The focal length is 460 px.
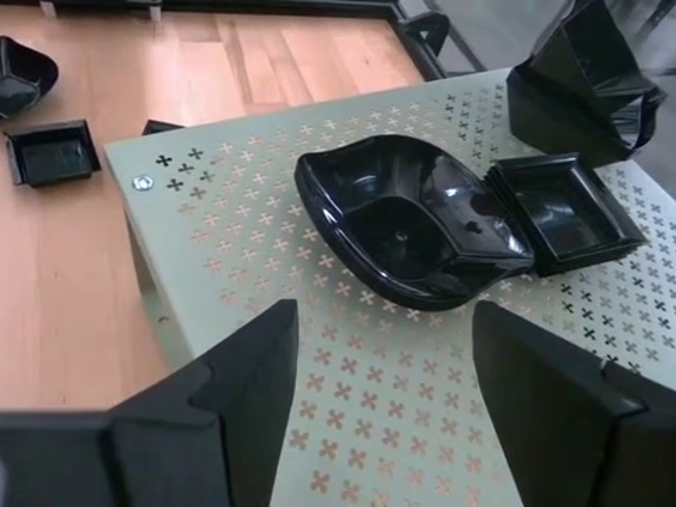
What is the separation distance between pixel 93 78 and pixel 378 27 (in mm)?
371

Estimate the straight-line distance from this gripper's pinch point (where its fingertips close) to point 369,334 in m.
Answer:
0.089

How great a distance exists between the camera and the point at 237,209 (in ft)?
0.710

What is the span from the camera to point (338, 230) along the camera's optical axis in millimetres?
190

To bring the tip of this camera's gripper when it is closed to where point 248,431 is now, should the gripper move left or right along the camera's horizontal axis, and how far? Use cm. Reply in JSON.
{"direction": "left", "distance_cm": 2.5}

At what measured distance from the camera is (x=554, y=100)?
0.274 metres

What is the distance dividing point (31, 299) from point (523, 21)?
2.961 metres

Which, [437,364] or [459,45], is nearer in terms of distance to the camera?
[437,364]

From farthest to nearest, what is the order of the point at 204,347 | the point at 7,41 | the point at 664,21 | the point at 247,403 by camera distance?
1. the point at 664,21
2. the point at 7,41
3. the point at 204,347
4. the point at 247,403

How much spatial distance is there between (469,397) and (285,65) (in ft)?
1.493

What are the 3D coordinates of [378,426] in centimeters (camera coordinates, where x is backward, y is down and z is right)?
(-17.5, 6.6, 1.5)

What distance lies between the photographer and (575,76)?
0.258 m

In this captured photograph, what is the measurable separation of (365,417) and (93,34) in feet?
1.658

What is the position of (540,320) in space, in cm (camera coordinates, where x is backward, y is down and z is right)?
(-22.3, 3.3, 10.0)

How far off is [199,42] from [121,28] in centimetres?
8.3

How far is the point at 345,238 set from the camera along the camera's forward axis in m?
0.189

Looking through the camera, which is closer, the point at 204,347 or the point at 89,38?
the point at 204,347

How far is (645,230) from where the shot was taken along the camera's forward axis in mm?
282

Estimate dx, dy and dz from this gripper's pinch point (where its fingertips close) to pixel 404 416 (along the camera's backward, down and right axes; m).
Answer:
(-0.070, 0.046, 0.015)

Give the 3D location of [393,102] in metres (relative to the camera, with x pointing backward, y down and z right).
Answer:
(-0.294, -0.098, 0.036)

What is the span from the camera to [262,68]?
51.7 cm

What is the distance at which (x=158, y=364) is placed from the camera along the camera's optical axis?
0.315 metres

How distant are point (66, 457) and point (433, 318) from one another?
18.6 cm

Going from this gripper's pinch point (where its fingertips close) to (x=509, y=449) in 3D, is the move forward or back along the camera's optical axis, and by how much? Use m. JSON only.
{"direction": "back", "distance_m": 0.022}

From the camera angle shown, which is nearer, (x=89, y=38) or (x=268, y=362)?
(x=268, y=362)

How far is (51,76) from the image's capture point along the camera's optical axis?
1.343 feet

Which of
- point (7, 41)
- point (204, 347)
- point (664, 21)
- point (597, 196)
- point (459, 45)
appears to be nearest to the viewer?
point (204, 347)
